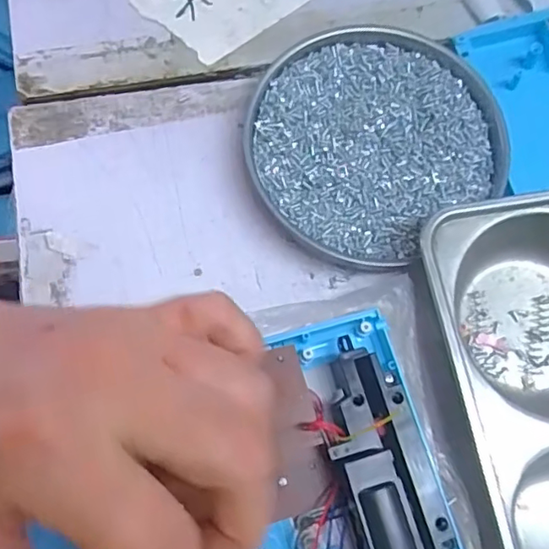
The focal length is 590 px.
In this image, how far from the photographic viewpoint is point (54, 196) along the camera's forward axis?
0.314 metres

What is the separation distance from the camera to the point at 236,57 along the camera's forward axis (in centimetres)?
33.6

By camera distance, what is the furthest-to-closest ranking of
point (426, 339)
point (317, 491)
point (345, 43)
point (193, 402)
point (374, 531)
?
point (345, 43), point (426, 339), point (317, 491), point (374, 531), point (193, 402)

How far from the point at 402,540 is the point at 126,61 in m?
0.280

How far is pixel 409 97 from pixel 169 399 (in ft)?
0.780

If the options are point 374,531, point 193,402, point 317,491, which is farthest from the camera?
point 317,491

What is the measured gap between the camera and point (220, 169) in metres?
0.323

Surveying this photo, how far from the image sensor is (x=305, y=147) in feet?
1.042

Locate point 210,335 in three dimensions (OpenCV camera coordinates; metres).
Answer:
(-0.020, 0.019, 0.186)

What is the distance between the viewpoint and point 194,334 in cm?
18.4

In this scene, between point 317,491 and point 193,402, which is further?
point 317,491

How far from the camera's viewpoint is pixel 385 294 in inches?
10.63

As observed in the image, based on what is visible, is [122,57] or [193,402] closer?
[193,402]

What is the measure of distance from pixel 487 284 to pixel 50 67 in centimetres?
26.7

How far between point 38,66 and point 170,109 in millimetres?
77

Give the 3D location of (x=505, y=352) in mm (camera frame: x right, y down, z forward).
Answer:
(117, 40, 296)

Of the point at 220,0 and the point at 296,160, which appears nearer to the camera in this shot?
the point at 296,160

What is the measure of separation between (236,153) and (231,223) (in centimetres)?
4.2

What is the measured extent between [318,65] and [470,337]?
16.8 centimetres

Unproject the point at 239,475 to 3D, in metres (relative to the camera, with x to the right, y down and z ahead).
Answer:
(-0.009, 0.052, 0.152)

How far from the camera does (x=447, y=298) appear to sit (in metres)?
0.266

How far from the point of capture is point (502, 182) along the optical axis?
30.4cm

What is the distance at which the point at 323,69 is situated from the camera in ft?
1.065
